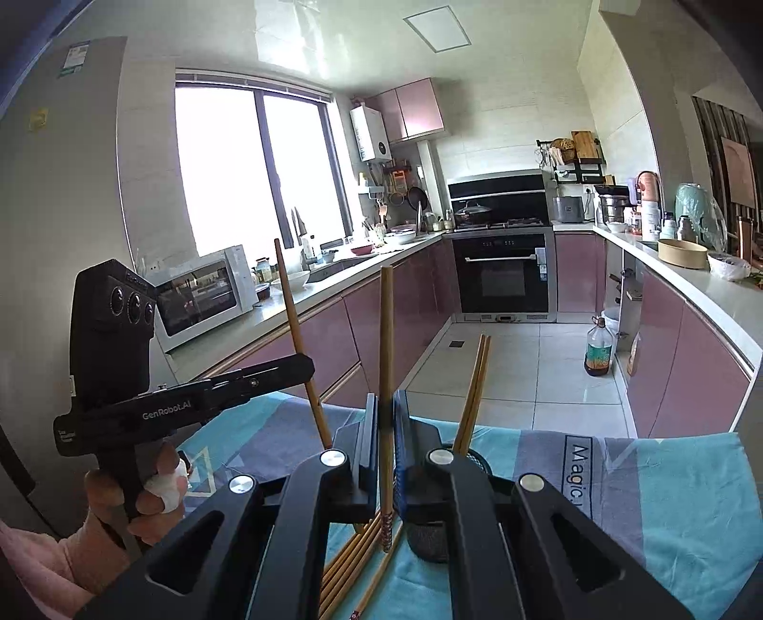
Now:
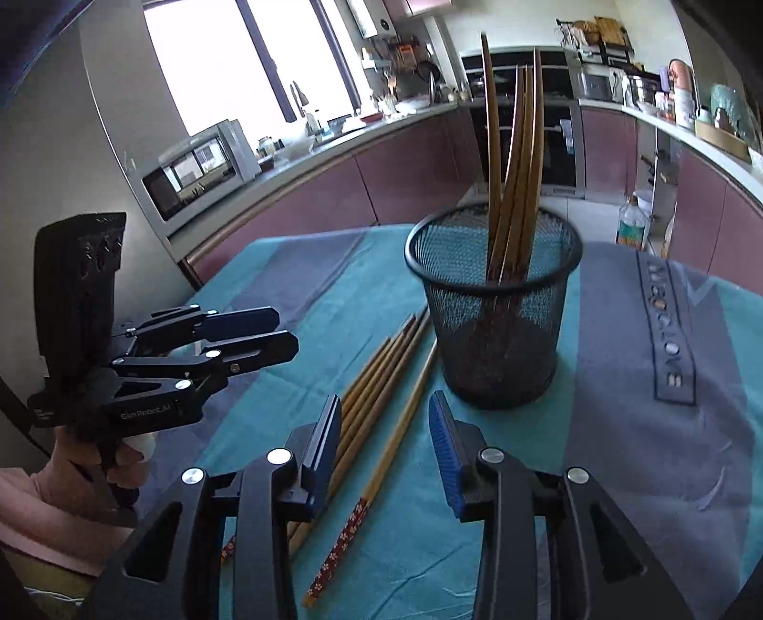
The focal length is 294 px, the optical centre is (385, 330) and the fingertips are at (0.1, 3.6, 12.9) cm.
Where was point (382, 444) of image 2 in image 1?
[361, 593]
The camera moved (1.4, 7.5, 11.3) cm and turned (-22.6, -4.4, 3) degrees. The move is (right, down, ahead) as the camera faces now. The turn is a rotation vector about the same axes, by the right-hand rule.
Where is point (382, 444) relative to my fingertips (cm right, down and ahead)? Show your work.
Match in image 1: (361, 593)
Lens distortion: too large to triangulate
Depth ≈ 17.8 cm
Right of the camera ≈ -0.2 cm
Down from the camera ≈ 7.3 cm
From the fingertips = (right, down, depth) − fingertips = (-0.2, 7.3, 17.8) − (0.1, 3.6, 12.9) = (-0.3, 3.7, 4.9) cm
If I closed now, would that point be between the fingertips? no
